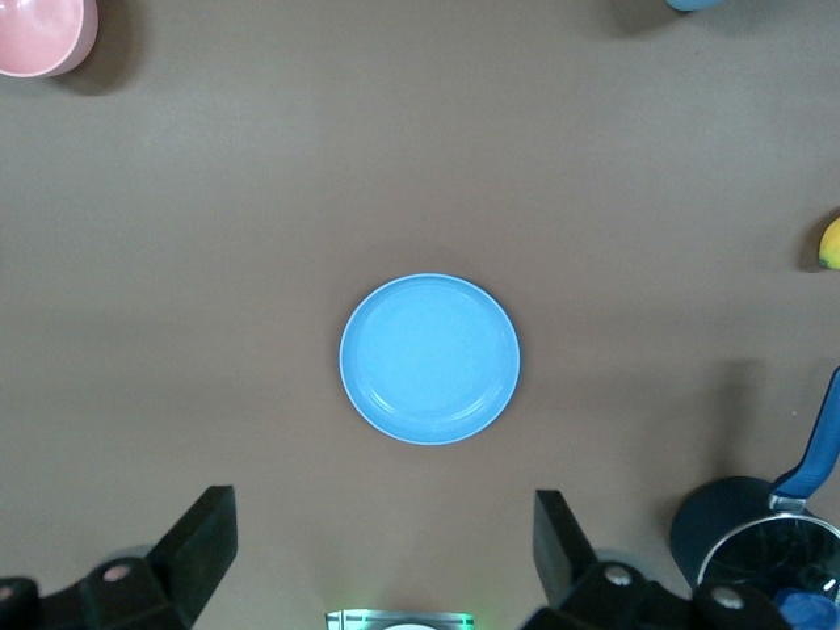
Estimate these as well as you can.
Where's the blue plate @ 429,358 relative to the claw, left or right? right
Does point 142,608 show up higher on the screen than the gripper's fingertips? no
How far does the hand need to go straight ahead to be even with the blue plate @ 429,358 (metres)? 0.417
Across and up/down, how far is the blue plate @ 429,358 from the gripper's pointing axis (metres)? right 0.022, down 0.037
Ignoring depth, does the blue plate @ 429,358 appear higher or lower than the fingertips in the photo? higher
